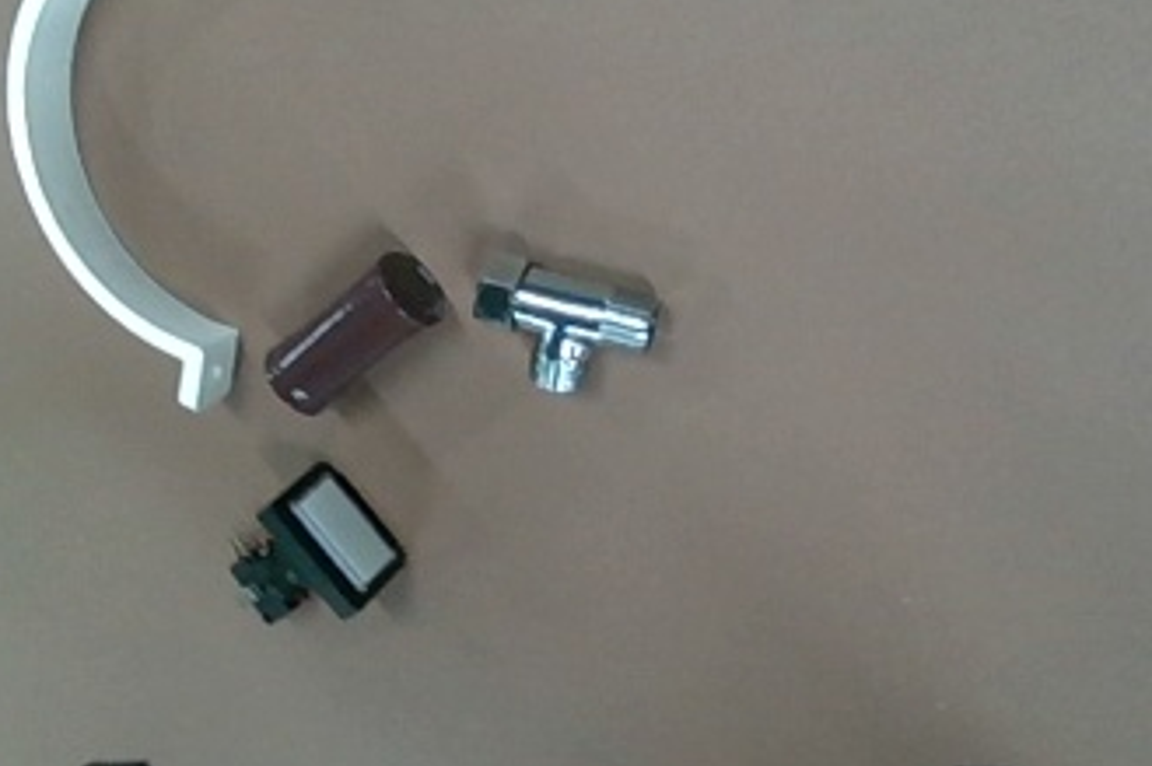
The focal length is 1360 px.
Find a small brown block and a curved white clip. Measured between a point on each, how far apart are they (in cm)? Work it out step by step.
Small brown block: at (348, 330), depth ≈ 45.4 cm
Curved white clip: at (47, 138), depth ≈ 47.5 cm
Gap across the image ≈ 13.0 cm
Depth gap = 47.5 - 45.4 = 2.1 cm
Distance = √(gap across the image² + depth gap²) = √(13.0² + 2.1²) = 13.2 cm
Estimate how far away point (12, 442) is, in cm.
54.1
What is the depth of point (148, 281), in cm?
49.5
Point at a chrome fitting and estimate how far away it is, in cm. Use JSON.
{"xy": [568, 313], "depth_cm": 43.8}
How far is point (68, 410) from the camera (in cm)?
52.8
